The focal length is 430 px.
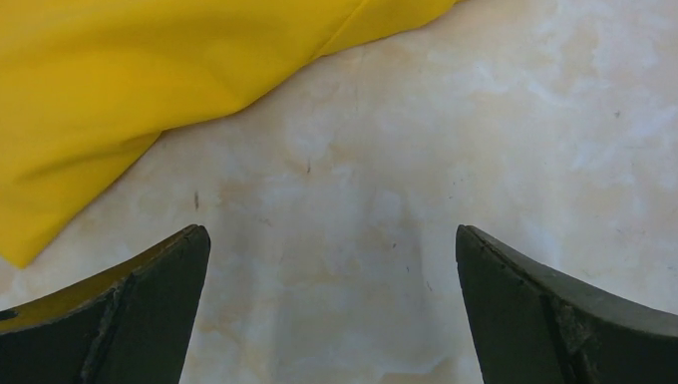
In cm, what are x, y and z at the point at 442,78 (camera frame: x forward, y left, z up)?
(20.2, -4.8, 5.4)

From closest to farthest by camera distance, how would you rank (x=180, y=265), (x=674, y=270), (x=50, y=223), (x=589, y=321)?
(x=589, y=321), (x=180, y=265), (x=674, y=270), (x=50, y=223)

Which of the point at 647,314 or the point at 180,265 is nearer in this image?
the point at 647,314

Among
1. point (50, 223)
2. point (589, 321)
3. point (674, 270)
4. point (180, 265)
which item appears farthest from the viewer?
point (50, 223)

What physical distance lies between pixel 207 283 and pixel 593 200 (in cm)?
17.1

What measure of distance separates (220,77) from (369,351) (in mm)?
136

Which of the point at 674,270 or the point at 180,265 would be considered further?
the point at 674,270

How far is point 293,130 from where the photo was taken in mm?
207

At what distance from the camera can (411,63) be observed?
0.676 feet

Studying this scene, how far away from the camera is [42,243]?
0.202 metres

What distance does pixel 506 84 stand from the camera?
0.197m

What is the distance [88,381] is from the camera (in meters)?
0.077

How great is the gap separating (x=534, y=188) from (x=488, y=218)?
2.4cm

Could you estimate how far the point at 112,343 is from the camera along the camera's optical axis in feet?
0.279

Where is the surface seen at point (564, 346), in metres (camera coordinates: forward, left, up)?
(0.080, -0.041, -0.028)

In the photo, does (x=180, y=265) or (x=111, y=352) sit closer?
(x=111, y=352)

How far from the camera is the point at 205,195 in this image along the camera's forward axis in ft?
0.673

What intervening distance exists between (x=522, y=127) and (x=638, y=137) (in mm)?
47

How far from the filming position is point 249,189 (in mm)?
203

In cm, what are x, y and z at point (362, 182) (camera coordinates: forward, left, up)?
(19.6, -1.0, 0.5)

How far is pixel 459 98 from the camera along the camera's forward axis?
199 millimetres

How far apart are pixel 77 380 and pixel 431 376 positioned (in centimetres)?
13.6

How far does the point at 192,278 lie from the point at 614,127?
181 millimetres
